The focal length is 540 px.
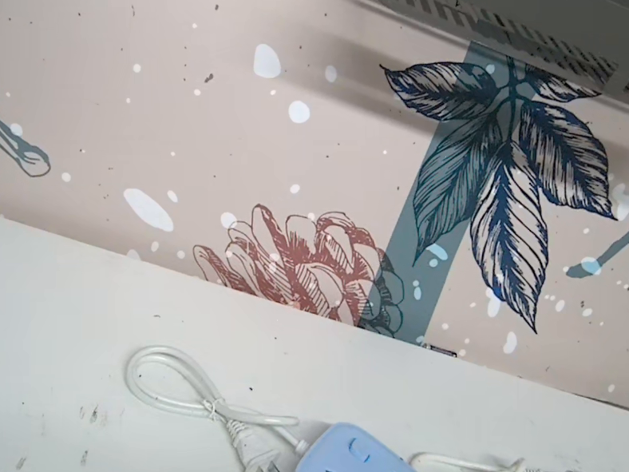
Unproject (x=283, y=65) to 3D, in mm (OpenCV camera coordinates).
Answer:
(-34, -168, 555)

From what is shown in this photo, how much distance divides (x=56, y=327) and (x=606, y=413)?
64.7 centimetres

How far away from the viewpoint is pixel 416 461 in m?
0.502

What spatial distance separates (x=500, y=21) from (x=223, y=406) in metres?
0.359

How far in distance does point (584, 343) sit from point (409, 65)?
0.422 meters

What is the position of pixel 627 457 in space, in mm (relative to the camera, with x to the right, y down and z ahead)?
(346, 228, 642)

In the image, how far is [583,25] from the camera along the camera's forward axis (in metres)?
0.398

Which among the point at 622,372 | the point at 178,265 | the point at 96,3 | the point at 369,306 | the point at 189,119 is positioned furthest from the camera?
the point at 622,372

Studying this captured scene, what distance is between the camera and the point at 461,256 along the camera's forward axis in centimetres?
66.8

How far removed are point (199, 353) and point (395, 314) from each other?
27.7 centimetres

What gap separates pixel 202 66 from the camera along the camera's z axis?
21.48 inches

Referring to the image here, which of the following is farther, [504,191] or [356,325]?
[356,325]

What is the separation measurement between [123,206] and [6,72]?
0.575 ft

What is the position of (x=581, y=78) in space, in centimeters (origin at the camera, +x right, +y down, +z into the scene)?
(20.9, -11.7, 42.9)

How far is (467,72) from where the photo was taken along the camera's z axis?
0.580m

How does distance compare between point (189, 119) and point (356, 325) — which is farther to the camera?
point (356, 325)

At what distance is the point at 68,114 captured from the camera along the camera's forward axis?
0.549 metres

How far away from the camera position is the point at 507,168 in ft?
2.064

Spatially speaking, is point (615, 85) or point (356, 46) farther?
point (356, 46)

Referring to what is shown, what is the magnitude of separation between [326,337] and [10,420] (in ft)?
1.074

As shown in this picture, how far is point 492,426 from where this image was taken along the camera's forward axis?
0.595m

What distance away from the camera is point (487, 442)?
0.568 m

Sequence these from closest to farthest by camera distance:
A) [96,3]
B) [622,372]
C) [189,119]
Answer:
[96,3] → [189,119] → [622,372]
